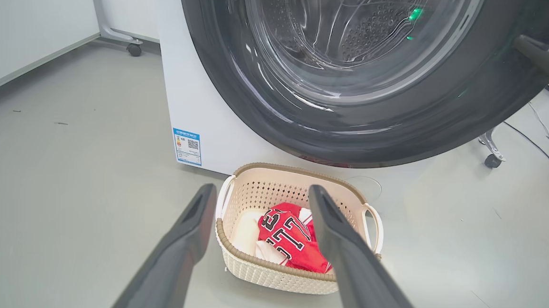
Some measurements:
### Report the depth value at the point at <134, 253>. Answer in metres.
Somewhere near 0.402 m.

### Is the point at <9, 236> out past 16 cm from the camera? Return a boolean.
True

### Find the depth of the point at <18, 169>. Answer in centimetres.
That's 43.4 cm.

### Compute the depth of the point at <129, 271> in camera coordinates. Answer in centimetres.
Roughly 37.9 cm from the viewpoint.

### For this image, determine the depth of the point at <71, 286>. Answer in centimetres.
33.6 cm or so.

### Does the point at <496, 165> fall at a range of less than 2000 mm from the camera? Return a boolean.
True

